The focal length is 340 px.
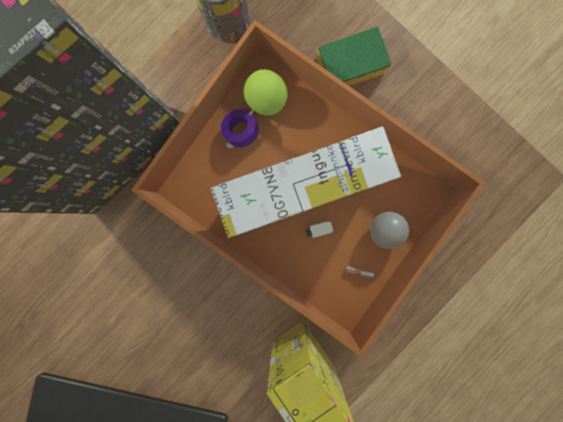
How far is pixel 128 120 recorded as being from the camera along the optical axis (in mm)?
403

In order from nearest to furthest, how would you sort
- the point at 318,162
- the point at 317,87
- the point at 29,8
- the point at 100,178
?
the point at 29,8, the point at 318,162, the point at 100,178, the point at 317,87

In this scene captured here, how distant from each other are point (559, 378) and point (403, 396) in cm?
55.3

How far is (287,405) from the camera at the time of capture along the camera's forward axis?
0.383m

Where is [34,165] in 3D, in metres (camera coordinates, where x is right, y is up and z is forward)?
(-0.254, 0.047, 0.346)

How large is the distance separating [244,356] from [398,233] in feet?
1.029

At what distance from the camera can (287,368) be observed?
41.3 centimetres

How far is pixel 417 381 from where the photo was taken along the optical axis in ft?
3.895

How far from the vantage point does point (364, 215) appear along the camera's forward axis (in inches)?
21.42

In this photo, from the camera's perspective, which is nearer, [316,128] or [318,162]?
[318,162]

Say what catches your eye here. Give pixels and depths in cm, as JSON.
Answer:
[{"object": "battery", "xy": [359, 272], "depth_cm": 53.2}, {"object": "plug", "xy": [319, 229], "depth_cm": 52.8}, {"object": "box", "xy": [304, 380], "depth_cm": 38.3}]

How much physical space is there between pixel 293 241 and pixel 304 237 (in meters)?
0.019

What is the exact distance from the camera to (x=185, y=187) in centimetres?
54.9

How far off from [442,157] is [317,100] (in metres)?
0.213

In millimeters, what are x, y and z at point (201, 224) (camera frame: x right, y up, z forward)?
(-131, -22, 547)

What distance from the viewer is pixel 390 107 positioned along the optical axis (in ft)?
1.803

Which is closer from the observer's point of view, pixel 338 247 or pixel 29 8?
pixel 29 8

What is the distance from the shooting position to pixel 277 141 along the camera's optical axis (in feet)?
1.798
